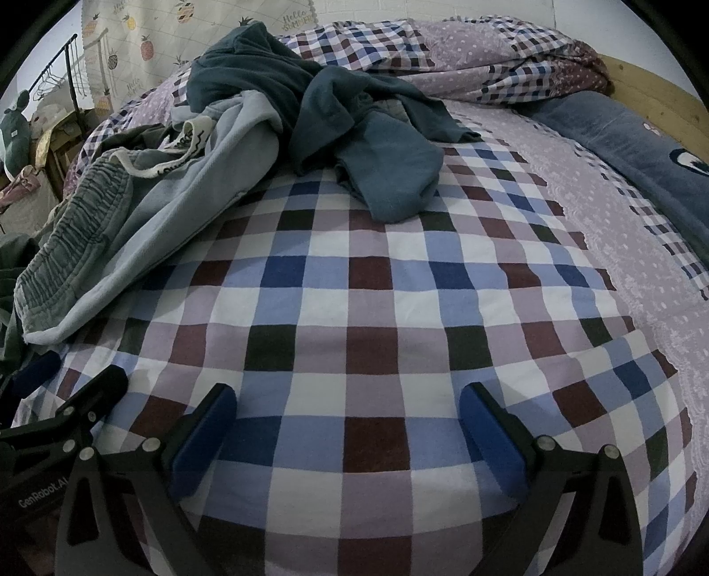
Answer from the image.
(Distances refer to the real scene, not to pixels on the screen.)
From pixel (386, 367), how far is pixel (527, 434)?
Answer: About 7.0 cm.
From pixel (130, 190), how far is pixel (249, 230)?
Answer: About 16.0 cm.
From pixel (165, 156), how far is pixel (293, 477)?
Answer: About 30.7 cm.
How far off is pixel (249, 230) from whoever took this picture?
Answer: About 18.6 cm.
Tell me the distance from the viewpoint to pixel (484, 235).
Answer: About 17.8 cm.
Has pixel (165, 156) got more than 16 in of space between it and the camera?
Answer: No.
